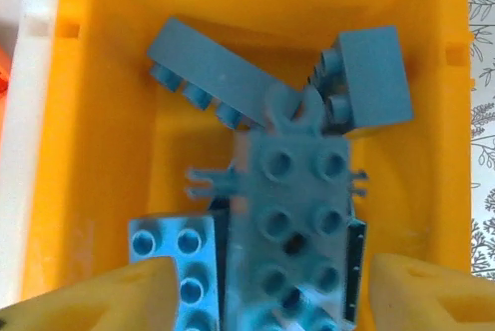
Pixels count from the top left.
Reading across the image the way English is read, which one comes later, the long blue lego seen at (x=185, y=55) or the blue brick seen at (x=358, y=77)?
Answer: The blue brick.
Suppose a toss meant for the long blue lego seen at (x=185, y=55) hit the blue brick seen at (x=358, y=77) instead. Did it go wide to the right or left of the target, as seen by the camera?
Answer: Right.
